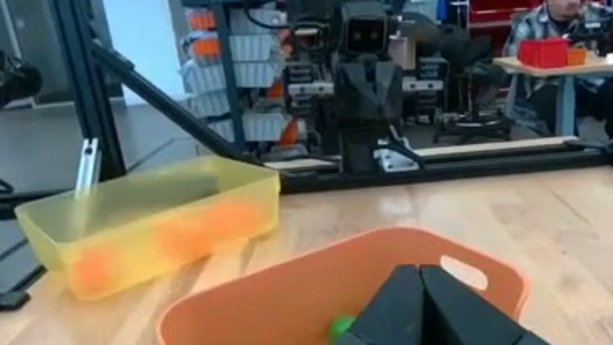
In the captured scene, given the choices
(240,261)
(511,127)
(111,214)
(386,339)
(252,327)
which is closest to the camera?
(386,339)

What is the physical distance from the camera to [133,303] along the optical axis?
508 mm

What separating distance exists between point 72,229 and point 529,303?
514 millimetres

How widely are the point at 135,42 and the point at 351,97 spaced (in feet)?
16.047

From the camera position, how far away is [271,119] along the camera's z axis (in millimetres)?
2984

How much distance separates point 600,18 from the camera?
2.489m

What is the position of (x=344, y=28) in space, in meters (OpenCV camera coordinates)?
(0.042, -0.153, 0.561)

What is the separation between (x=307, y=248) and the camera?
1.894 feet

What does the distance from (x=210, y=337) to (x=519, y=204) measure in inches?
16.75

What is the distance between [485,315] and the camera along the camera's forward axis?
0.249 ft

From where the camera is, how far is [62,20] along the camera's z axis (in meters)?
0.727

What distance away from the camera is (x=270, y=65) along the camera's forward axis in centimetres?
291.4

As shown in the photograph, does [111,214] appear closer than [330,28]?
No

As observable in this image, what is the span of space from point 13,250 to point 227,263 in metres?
3.069

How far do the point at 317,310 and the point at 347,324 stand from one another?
0.085 ft

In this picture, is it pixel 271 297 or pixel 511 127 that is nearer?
pixel 271 297

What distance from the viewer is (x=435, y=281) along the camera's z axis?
3.62 inches

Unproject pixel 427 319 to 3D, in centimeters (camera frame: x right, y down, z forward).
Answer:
(2.0, 2.4, 8.2)

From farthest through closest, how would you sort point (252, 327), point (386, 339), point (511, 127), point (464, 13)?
1. point (464, 13)
2. point (511, 127)
3. point (252, 327)
4. point (386, 339)

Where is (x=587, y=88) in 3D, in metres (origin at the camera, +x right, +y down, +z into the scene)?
(1.666, -0.502, 2.940)

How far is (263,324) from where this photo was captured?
0.375 meters

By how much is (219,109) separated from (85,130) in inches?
90.27

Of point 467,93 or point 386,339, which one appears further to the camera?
point 467,93
